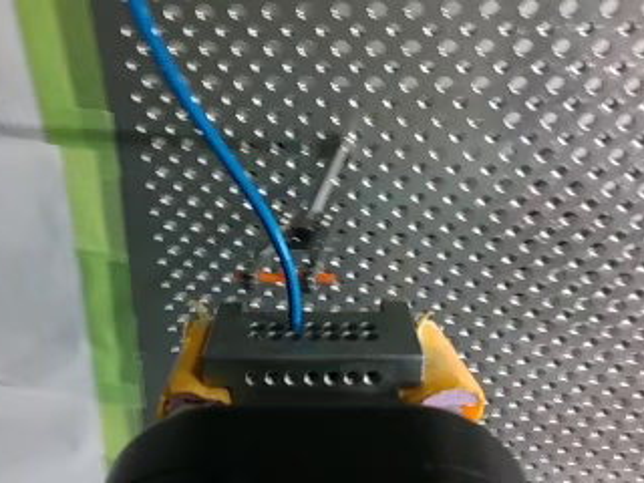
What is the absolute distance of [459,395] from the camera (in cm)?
11.9

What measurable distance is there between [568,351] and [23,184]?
1.326ft

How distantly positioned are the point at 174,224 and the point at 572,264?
0.269 meters

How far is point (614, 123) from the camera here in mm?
348

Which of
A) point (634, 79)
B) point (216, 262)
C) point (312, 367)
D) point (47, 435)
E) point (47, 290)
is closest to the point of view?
point (312, 367)

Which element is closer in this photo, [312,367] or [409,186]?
[312,367]

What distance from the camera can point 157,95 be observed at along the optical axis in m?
0.385

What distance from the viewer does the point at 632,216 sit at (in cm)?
37.0

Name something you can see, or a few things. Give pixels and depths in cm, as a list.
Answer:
- clip (304, 238): 28.0 cm

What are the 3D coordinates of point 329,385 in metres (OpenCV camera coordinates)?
(0.001, 0.028, 0.118)

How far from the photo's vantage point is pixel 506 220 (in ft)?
1.261

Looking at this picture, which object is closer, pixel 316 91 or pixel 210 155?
pixel 316 91

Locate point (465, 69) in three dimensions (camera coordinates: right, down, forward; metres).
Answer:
(0.081, -0.097, 0.349)

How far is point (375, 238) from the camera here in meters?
0.407

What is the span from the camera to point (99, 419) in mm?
534

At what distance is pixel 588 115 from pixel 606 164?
1.23 inches

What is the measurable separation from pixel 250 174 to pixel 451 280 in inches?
6.00

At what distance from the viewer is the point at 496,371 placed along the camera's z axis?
0.437 metres
